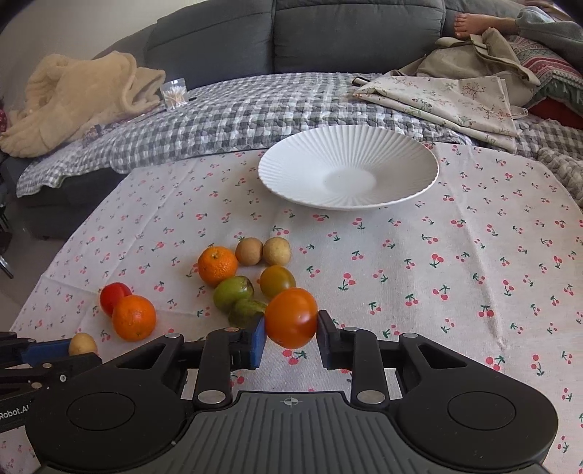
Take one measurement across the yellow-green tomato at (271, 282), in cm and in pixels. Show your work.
Real size: about 2.8 cm
Endpoints: (260, 288), (290, 272)
Size in the image = sqrt((290 - 260)^2 + (288 - 272)^2) = 34 px
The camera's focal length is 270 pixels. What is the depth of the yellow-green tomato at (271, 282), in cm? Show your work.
Distance from the camera = focal length * real size / size in the image = 270 * 2.8 / 34 = 22.2 cm
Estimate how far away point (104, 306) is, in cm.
22.3
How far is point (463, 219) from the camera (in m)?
0.260
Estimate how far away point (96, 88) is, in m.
0.771
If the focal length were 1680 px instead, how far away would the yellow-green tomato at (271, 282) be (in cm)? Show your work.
Distance from the camera = focal length * real size / size in the image = 1680 * 2.8 / 34 = 138.4 cm
